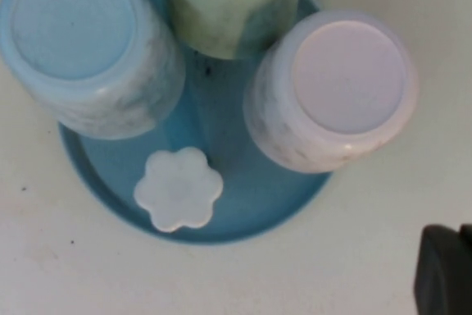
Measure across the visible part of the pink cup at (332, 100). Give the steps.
True span ≈ 5.8 cm
Edge pixels: (295, 26), (360, 156)
Span in pixels = √((360 - 295)² + (156 - 26)²) = 145 px
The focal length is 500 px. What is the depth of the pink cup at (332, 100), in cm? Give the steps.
Distance = focal length · true span / span in pixels = 500 · 5.8 / 145 = 20.0 cm
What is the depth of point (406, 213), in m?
0.350
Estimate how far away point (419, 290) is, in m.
0.115
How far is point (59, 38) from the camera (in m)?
0.186
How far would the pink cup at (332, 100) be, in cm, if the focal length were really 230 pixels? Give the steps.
Distance = focal length · true span / span in pixels = 230 · 5.8 / 145 = 9.2 cm
